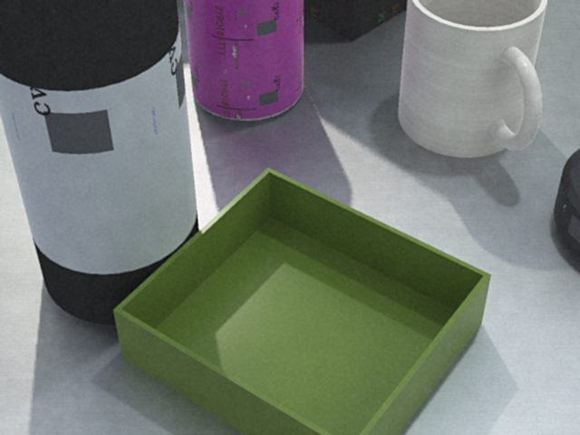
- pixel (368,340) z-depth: 53.3 cm
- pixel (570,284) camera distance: 56.4 cm
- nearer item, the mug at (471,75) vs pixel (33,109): Pixel (33,109)
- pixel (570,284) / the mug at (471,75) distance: 13.1 cm
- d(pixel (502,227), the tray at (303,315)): 13.4 cm
